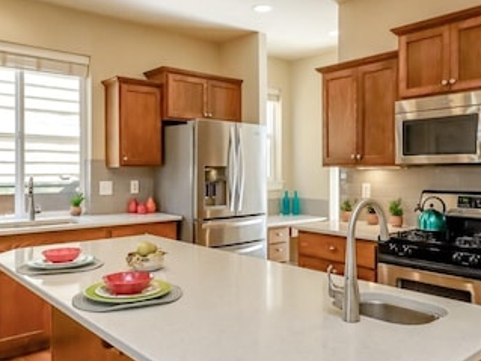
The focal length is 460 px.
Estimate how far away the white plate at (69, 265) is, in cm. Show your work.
Opposite edges: (25, 265), (95, 259)
Physical size: about 30.7 cm
Apparent size = sqrt((95 - 25)^2 + (265 - 259)^2) = 70 px
Depth = focal length * physical size / apparent size = 460 * 30.7 / 70 = 201.7 cm
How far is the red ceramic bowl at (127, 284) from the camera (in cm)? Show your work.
Opposite edges: (103, 283), (152, 279)
Physical size: about 16.6 cm
Apparent size = sqrt((152 - 103)^2 + (283 - 279)^2) = 49 px
Depth = focal length * physical size / apparent size = 460 * 16.6 / 49 = 155.8 cm
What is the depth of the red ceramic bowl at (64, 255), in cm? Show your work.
Opposite edges: (42, 256), (81, 251)
Physical size: about 17.7 cm
Apparent size = sqrt((81 - 42)^2 + (256 - 251)^2) = 39 px
Depth = focal length * physical size / apparent size = 460 * 17.7 / 39 = 208.8 cm
